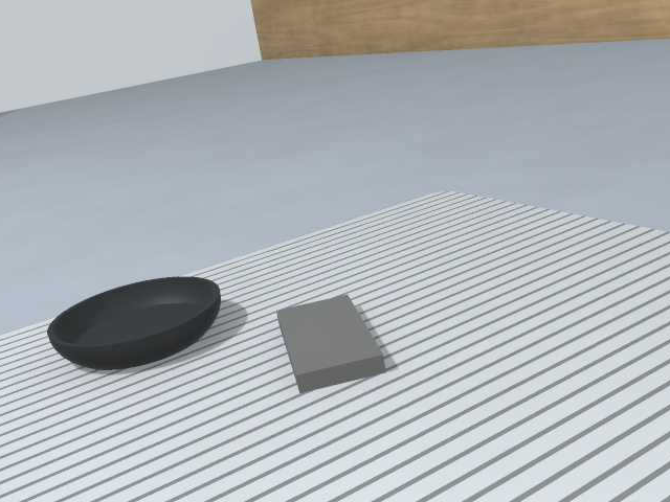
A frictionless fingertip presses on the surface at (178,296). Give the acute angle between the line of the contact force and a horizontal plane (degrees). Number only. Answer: 32
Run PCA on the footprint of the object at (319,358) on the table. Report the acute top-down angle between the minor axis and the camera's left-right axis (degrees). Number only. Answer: 7
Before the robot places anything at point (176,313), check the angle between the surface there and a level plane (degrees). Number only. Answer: 0
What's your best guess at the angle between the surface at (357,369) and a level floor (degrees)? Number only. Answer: 90
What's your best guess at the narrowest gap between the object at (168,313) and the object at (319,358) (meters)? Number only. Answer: 0.024
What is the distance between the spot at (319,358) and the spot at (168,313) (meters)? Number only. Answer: 0.101
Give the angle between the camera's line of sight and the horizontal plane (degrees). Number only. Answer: 18
